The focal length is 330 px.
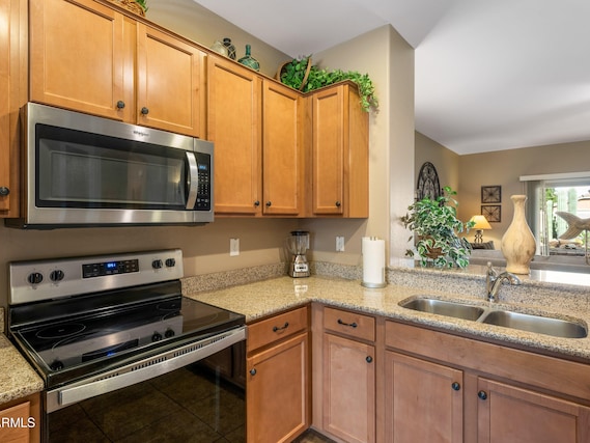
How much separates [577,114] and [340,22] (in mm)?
4136

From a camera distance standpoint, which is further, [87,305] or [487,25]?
[487,25]

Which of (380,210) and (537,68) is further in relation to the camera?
(537,68)

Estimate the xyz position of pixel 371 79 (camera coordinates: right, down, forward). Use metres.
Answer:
(0.55, -1.02, 2.37)

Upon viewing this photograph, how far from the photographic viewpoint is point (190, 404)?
130 cm

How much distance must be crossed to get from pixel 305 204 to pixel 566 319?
1.55m

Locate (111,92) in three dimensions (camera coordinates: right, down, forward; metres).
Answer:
(-0.78, -0.55, 1.41)

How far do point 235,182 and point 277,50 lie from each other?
53.5 inches

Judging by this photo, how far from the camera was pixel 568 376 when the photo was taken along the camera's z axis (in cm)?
122

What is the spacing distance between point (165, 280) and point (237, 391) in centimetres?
72

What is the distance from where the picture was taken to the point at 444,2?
2.08 metres

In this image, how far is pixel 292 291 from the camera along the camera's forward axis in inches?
82.5

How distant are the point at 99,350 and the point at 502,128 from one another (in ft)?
19.3

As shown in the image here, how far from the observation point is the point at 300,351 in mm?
1887

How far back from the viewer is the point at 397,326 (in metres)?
1.64

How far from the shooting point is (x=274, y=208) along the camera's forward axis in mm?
2151

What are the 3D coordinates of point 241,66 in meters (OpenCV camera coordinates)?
(-0.32, -0.91, 1.95)

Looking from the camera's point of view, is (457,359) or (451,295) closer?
(457,359)

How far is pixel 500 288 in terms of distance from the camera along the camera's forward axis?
1.85m

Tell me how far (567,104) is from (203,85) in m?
4.51

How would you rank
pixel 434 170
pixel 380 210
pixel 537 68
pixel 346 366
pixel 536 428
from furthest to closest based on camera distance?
pixel 434 170 > pixel 537 68 > pixel 380 210 > pixel 346 366 > pixel 536 428

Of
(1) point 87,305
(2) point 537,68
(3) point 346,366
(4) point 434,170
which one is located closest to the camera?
(1) point 87,305

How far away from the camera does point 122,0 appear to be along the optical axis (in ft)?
4.86
